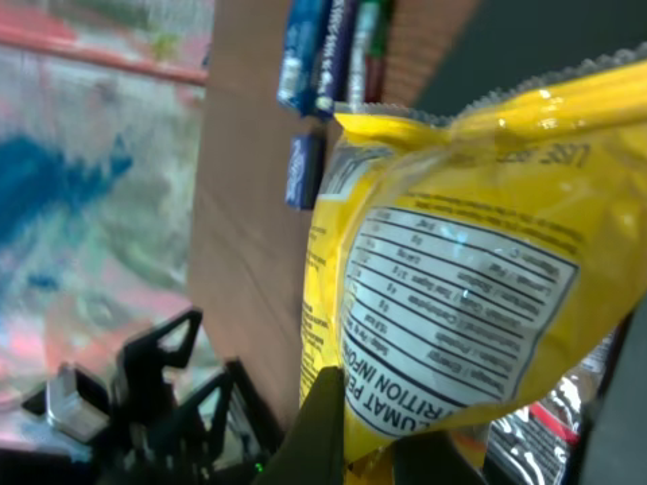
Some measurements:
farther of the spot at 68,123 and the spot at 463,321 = spot at 68,123
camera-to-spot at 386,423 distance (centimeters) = 7.4
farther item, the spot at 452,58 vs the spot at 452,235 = spot at 452,58
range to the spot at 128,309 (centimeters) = 121.3
